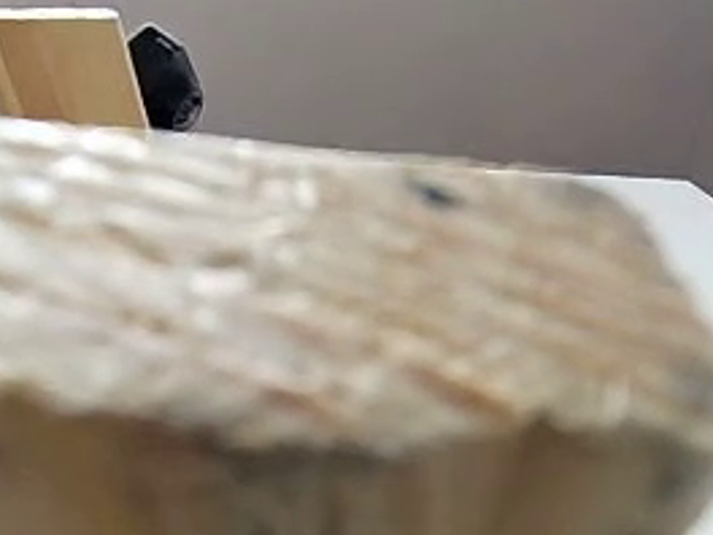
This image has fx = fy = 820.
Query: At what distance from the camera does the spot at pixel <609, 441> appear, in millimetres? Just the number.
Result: 45
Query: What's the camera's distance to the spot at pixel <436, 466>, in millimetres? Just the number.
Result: 44
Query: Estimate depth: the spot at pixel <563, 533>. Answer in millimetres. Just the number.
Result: 49
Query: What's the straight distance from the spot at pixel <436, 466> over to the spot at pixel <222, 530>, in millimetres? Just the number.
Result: 13
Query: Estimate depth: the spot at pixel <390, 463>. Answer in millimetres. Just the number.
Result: 44
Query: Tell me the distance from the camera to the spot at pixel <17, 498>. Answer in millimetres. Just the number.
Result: 46
